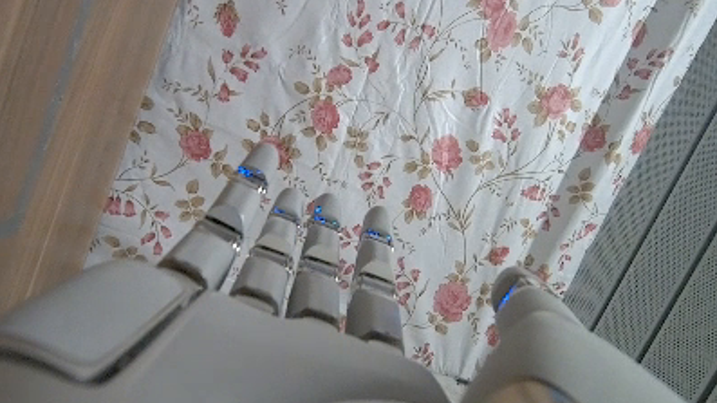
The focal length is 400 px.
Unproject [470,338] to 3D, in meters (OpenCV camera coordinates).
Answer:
(0.236, 0.271, 0.847)

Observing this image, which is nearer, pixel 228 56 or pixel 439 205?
pixel 228 56

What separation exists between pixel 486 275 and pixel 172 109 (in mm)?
648

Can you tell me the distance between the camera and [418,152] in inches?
29.05

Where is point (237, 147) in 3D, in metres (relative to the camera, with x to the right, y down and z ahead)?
(-0.203, -0.082, 0.665)

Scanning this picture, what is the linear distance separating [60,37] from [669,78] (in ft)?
3.132

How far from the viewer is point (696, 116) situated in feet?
5.129

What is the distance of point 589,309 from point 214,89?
5.250ft

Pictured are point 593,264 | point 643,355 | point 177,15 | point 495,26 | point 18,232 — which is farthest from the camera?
point 593,264

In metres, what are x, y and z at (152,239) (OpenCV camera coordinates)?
(-0.349, 0.060, 0.657)

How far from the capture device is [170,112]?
0.632 metres

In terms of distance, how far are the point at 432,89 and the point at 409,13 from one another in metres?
0.120

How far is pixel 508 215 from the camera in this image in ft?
2.624

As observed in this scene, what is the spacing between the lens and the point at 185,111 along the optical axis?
63.6 centimetres

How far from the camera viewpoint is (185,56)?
0.621 meters

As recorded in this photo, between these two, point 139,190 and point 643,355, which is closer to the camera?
point 139,190

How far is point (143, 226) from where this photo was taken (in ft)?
2.126

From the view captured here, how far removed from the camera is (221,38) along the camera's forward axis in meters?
0.629

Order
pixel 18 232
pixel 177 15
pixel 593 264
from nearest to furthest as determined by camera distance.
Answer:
pixel 18 232, pixel 177 15, pixel 593 264

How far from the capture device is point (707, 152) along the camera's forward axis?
147.4 cm

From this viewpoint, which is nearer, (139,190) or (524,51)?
(139,190)

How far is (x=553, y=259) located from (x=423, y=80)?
0.429 m

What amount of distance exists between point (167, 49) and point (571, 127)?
719mm
